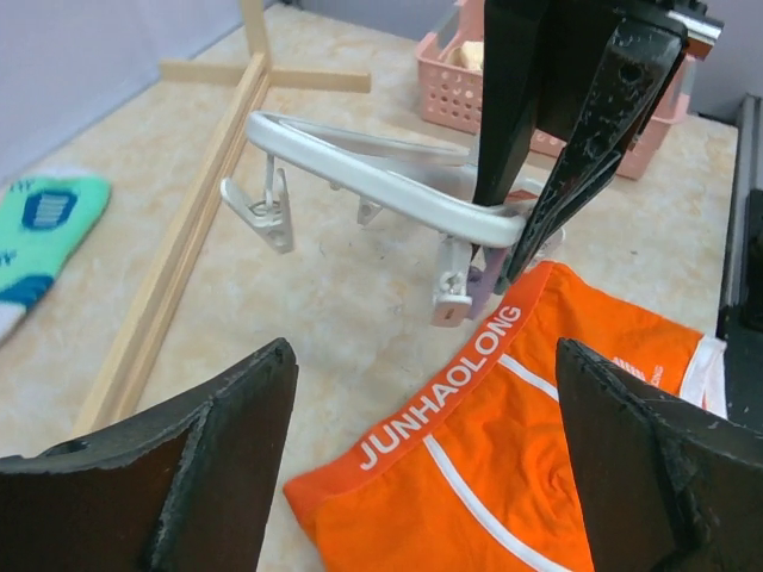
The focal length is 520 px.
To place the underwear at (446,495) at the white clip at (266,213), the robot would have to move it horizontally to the left in the image.
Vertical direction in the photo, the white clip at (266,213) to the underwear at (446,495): down.
